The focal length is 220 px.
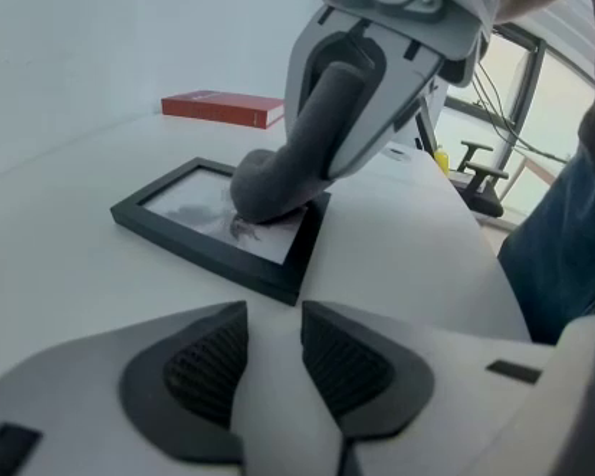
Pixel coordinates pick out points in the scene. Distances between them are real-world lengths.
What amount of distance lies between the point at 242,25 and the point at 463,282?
90.0 cm

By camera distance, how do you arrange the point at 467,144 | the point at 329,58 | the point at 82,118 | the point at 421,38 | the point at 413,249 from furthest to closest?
1. the point at 467,144
2. the point at 82,118
3. the point at 413,249
4. the point at 329,58
5. the point at 421,38

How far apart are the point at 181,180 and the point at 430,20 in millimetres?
226

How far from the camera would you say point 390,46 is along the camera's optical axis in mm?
89

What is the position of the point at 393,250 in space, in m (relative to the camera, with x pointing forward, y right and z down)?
(0.176, 0.079, 0.012)

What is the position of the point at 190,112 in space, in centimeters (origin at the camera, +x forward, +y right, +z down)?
(36.5, -22.0, -25.5)

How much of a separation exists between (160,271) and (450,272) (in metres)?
0.219

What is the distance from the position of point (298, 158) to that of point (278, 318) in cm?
9.5

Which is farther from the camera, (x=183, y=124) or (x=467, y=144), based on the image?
(x=467, y=144)

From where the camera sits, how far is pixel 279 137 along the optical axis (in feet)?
1.130

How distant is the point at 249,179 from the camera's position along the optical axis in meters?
0.141

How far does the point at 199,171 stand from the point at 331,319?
189mm

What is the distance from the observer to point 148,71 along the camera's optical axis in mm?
306

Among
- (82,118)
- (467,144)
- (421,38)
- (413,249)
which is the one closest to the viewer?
(421,38)

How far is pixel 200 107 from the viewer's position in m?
0.357

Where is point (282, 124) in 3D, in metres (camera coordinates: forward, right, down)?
(0.410, -0.028, -0.236)

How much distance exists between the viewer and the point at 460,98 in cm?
141.2

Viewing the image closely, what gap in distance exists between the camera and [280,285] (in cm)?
12.2

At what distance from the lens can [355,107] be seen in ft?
0.372

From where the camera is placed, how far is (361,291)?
5.62 inches

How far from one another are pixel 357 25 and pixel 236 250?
0.163 metres

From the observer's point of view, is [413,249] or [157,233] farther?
[413,249]

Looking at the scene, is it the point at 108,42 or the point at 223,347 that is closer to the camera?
the point at 223,347
